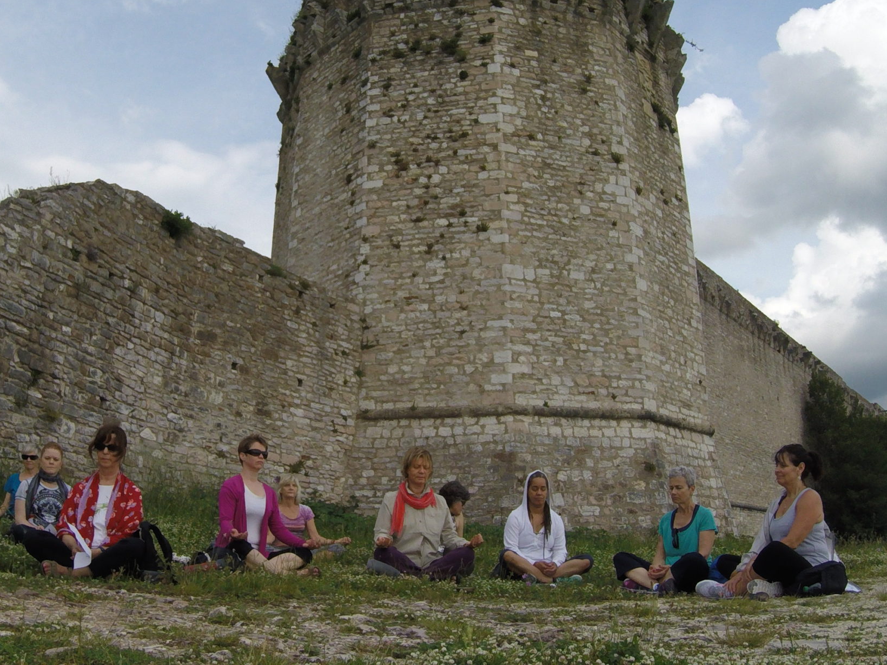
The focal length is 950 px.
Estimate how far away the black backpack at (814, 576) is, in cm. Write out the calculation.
Endpoints: (788, 587), (848, 581)
True span ≈ 37.1 cm
Span in pixels = √((848 − 788)² + (587 − 581)²) = 60 px
Depth = focal length × true span / span in pixels = 950 × 37.1 / 60 = 587.4 cm
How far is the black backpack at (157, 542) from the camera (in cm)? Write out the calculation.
Endpoints: (147, 521), (158, 569)
True span ≈ 32.1 cm
Span in pixels = √((158 − 147)² + (569 − 521)²) = 49 px
Depth = focal length × true span / span in pixels = 950 × 32.1 / 49 = 622.3 cm
